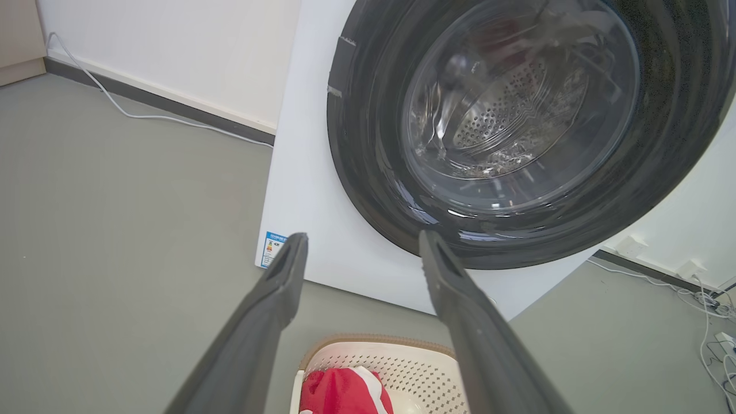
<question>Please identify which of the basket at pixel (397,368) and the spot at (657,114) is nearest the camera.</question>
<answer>spot at (657,114)</answer>
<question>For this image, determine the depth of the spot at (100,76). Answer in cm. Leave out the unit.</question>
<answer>92.7</answer>
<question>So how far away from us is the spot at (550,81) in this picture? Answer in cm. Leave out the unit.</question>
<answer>36.9</answer>
